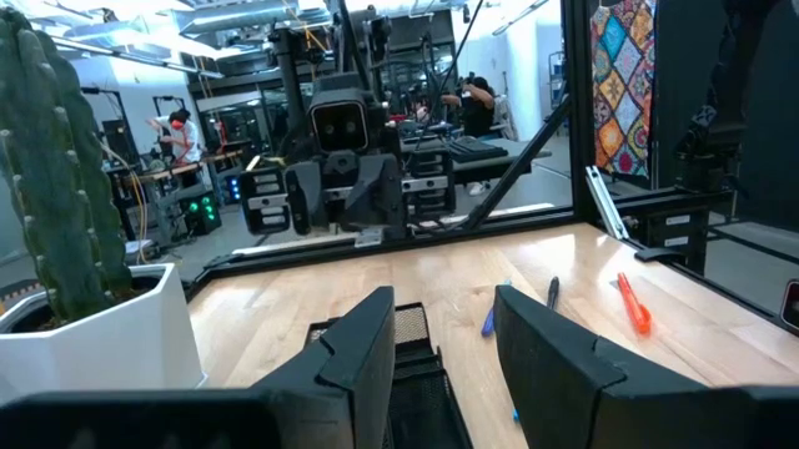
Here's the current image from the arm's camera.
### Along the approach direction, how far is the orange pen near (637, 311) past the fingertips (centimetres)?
28.1

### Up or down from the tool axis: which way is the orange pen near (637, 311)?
down

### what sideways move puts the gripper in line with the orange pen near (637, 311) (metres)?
right: 0.242

